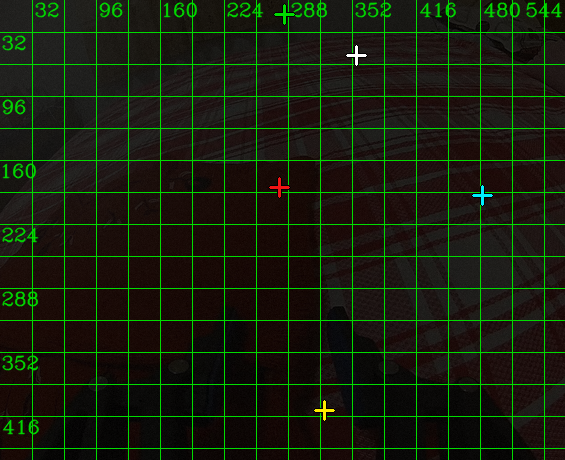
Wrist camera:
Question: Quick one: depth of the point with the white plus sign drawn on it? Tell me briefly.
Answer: Roughly 531 millimetres.

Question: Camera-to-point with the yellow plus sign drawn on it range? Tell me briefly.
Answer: Maybe 92 millimetres.

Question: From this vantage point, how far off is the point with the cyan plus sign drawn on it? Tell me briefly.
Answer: Around 155 millimetres.

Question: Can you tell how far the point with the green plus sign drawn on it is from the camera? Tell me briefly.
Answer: Roughly 1602 millimetres from the viewpoint.

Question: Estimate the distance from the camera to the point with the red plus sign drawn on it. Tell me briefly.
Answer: Looks like 212 millimetres.

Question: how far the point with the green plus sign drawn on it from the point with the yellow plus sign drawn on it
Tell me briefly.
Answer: Estimated: 2281 millimetres.

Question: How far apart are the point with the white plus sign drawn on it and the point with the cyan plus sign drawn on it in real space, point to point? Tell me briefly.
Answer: It comes to 540 millimetres.

